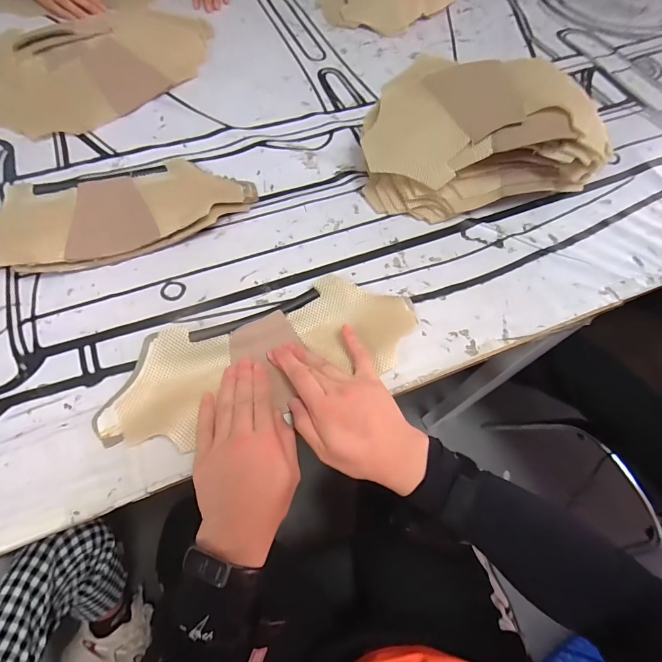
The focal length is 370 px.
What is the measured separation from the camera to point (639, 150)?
60.1 cm

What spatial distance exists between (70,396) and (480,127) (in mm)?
565

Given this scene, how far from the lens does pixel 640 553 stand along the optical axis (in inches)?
28.80

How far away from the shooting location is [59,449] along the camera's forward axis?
0.375 metres

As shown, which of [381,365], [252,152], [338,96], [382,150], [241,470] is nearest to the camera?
[241,470]

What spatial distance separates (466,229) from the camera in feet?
1.744

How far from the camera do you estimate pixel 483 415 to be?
1.100 m

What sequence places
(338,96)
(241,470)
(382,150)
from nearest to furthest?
(241,470) < (382,150) < (338,96)

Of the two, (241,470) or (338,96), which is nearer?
(241,470)

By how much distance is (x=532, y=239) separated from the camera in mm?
525

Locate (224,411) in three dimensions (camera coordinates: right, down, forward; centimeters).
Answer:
(-10.9, 8.2, 38.0)

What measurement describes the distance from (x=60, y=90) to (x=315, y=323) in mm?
564

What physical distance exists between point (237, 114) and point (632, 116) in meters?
0.667

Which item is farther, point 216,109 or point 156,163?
point 216,109

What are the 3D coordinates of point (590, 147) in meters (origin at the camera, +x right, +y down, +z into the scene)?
(0.326, -0.231, 0.467)

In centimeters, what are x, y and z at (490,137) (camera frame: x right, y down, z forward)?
(19.5, -23.7, 45.3)

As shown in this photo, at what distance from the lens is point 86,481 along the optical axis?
0.363 metres

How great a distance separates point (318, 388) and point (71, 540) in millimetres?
556

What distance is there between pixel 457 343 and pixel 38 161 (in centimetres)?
65.4

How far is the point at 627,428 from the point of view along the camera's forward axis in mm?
674

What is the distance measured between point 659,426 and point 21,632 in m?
1.046

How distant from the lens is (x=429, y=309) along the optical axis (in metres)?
0.477

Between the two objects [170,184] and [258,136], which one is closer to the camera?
[170,184]
